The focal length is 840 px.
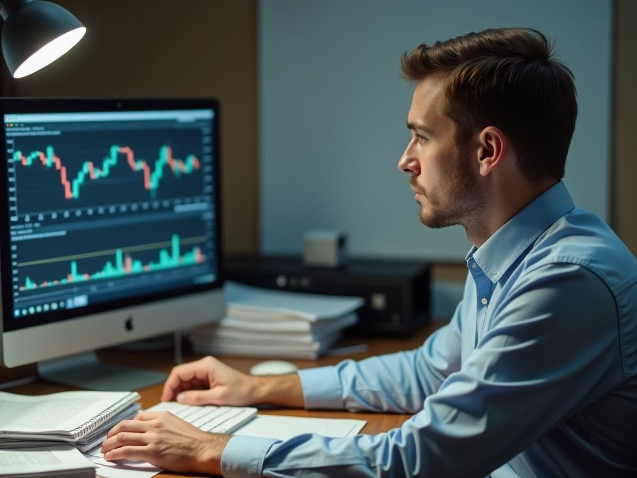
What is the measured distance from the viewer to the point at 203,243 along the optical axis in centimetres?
186

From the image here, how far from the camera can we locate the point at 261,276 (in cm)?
219

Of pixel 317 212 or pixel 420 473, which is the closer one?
pixel 420 473

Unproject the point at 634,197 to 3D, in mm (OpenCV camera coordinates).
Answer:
(806, -106, 2168)

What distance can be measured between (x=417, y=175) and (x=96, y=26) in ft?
5.16

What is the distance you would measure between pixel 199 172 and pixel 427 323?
2.50 feet

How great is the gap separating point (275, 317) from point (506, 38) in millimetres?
863

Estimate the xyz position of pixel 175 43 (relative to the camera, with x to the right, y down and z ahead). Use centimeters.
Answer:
(-44, -60, 255)

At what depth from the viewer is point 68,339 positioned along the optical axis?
1.61m

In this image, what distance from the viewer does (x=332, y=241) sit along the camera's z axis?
7.15ft

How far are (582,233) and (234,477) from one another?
0.61 meters

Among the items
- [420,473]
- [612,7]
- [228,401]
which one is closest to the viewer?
[420,473]

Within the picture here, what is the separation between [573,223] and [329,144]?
122 cm

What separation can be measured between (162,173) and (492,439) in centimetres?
96

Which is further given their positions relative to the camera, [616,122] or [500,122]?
[616,122]

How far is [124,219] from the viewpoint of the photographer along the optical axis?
5.58 feet

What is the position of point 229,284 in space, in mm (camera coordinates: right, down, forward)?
(-235, 119, 2203)

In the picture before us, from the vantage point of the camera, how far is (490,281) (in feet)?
4.53

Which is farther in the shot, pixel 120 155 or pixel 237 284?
pixel 237 284

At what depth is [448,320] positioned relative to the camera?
89.9 inches

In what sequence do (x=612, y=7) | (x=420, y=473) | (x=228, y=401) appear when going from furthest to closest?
(x=612, y=7) → (x=228, y=401) → (x=420, y=473)

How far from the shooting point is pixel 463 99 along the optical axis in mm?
1293

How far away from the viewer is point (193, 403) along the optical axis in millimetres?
1519
